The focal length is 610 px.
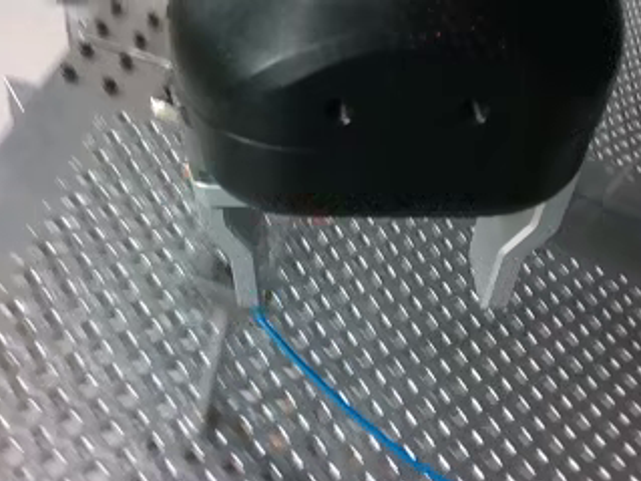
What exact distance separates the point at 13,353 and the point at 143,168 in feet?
0.48

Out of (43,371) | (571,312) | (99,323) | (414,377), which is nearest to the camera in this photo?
(43,371)

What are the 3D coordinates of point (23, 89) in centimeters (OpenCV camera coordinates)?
(-21.2, -10.8, 44.5)

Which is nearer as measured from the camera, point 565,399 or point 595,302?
point 565,399

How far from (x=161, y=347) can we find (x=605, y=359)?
0.29 m

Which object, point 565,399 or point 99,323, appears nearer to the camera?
point 99,323

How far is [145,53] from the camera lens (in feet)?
1.57

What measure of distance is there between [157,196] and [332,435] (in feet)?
0.62

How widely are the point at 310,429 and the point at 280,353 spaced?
0.155 feet

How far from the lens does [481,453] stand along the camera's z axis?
0.34m

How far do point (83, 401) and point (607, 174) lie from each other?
45.9 centimetres

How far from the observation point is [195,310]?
352mm

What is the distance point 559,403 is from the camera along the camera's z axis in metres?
0.38

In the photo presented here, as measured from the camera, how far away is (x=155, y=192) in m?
0.40

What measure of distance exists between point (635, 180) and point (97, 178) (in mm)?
448

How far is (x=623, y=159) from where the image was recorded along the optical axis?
55.7 centimetres

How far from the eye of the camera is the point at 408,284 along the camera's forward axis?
1.325 ft

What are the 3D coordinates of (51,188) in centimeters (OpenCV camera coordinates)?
(-16.5, -3.2, 37.9)

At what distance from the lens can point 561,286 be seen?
439 mm

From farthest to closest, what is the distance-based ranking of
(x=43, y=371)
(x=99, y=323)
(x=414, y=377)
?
(x=414, y=377), (x=99, y=323), (x=43, y=371)

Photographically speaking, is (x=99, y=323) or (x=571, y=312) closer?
(x=99, y=323)

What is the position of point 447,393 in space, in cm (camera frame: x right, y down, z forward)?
(7.5, 9.1, 36.0)

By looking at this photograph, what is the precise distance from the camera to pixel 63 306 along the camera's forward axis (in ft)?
1.10
